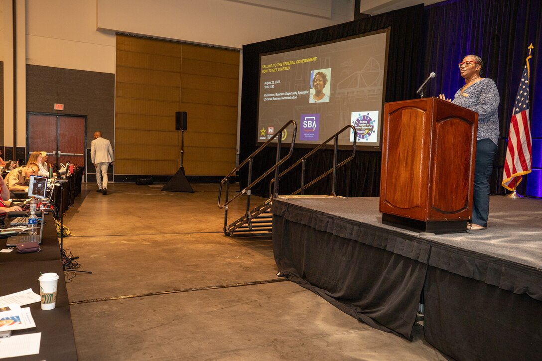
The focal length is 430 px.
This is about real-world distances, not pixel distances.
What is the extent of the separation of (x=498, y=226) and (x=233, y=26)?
1179cm

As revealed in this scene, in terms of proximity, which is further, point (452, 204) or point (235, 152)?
point (235, 152)

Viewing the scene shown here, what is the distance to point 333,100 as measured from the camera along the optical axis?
962 cm

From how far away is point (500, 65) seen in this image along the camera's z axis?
7328mm

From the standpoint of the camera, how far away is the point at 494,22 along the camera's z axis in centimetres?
746

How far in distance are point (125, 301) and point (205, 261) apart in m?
1.40

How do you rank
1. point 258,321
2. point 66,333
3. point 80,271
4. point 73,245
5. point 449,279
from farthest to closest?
1. point 73,245
2. point 80,271
3. point 258,321
4. point 449,279
5. point 66,333

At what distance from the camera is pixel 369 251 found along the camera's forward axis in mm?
3268

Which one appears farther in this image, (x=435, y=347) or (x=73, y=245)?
(x=73, y=245)

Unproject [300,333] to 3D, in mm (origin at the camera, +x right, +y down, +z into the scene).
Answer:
(205, 1057, 2955)

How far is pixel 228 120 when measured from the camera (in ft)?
47.3

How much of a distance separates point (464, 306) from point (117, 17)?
12.4 meters

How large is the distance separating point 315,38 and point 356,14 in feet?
15.8

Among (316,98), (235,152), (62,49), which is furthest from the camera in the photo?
(235,152)

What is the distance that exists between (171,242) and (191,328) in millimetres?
2824

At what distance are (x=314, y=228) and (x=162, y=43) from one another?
10977 mm

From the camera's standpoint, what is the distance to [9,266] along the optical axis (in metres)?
2.20

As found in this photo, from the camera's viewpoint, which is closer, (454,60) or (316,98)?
(454,60)

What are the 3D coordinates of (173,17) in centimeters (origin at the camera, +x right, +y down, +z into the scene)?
(-293, -491, 1285)

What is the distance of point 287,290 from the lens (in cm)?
390

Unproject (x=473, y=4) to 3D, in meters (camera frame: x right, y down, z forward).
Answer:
(3.74, -3.24, 7.88)

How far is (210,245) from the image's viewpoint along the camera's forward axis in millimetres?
5605

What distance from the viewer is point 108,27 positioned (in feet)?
40.1
